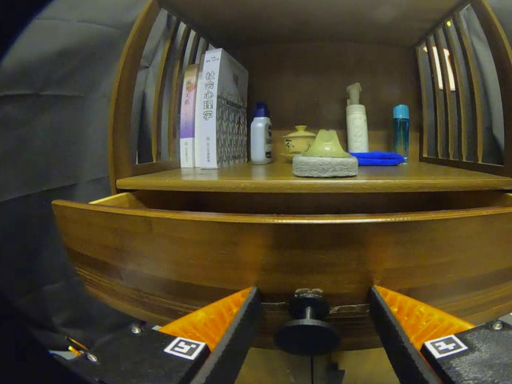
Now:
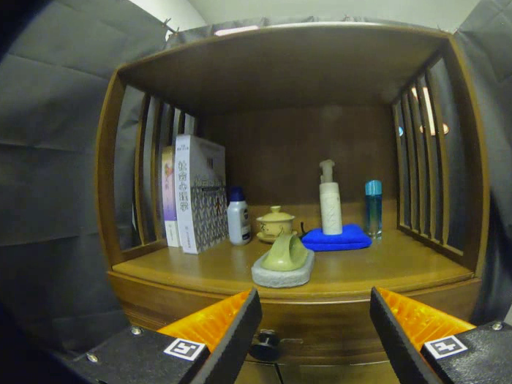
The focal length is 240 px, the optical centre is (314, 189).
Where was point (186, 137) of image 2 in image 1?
[217, 50]
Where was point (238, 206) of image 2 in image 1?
[263, 122]
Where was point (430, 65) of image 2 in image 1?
[458, 10]
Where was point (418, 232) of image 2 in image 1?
[447, 158]
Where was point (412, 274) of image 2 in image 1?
[458, 178]
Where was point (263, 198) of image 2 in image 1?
[285, 123]
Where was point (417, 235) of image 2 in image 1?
[445, 161]
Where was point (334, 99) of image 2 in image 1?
[362, 35]
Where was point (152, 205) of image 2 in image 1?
[169, 121]
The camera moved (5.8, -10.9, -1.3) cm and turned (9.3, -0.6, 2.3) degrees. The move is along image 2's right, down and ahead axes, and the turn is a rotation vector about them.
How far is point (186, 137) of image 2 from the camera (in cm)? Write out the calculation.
Match in image 1: (217, 50)
Lens distortion: too large to triangulate
Depth ~ 39.4 cm
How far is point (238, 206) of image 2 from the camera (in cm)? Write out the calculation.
Match in image 1: (263, 122)
Lens distortion: too large to triangulate
Depth ~ 47.3 cm
